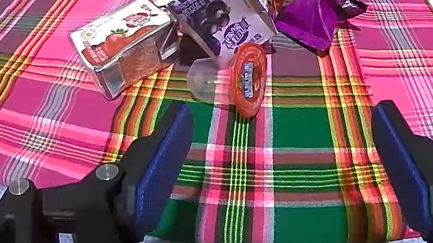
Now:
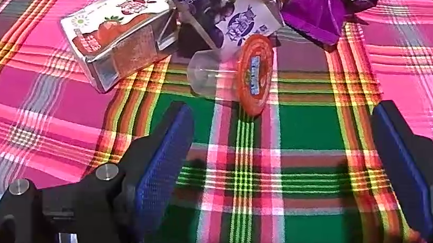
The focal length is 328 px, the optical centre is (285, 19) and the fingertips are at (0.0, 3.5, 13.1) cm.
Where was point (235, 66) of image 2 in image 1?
[230, 72]
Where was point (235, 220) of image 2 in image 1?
[230, 212]
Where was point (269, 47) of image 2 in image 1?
[262, 54]
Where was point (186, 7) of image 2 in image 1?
[185, 19]
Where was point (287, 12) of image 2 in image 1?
[282, 21]
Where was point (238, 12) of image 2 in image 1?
[233, 22]
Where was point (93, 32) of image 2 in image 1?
[101, 44]
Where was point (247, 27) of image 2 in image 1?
[242, 36]
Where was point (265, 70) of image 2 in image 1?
[259, 76]
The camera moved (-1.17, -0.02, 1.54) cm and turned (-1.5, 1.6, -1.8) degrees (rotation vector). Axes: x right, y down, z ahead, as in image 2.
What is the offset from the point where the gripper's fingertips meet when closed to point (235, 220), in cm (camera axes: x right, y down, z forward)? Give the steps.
Match in image 1: (230, 212)
Lens distortion: too large to triangulate
Depth by eye ≈ 13.2 cm
Right of the camera ≈ -2.3 cm
Down from the camera ≈ 9.5 cm
From the fingertips = (right, down, depth) - fingertips = (-2.3, 9.5, 13.2) - (0.0, 3.5, 13.1) = (-2.3, 6.0, 0.1) cm
Would closing now pinch that exact spot? no
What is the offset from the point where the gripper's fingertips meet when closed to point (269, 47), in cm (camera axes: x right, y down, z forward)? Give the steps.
Match in image 1: (262, 54)
Lens distortion: small
Without the rotation = (262, 54) rotated by (1.5, -1.6, 1.8) degrees = (252, 45)
Shift in x = 252 - 269 = -17 px
Pixels from centre = 252 - 285 = -33 px
Depth = (focal length · move right - pixels from centre · move ahead) / shift = (328 · (-1.17) - (-33) · 1.54) / (-17) = (-383.76 - (-50.82)) / (-17) = -332.94 / (-17) = 19.6 cm
Right of the camera = (x - centre x) · depth / focal length = (269 - 285) · 19.6 / 328 = -1.0 cm
Down from the camera = (y - centre y) · depth / focal length = (47 - 19) · 19.6 / 328 = 1.7 cm
From the fingertips = (right, down, depth) - fingertips = (-1.0, 1.7, 19.6) - (0.0, 3.5, 13.1) = (-1.0, -1.8, 6.5) cm
Would closing now pinch that exact spot? no
